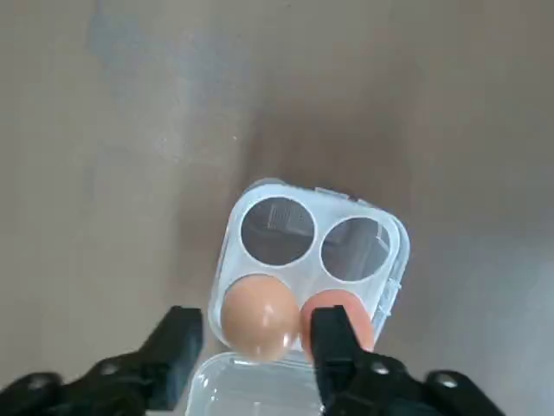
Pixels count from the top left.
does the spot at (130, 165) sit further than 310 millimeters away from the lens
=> no
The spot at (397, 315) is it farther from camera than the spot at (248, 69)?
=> yes
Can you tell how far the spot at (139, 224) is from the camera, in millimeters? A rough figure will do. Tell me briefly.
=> Relative to the camera, the spot at (139, 224) sits at a depth of 205 millimeters.
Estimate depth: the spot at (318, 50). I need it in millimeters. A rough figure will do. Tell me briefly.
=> Looking through the camera, the spot at (318, 50) is about 189 millimeters away.
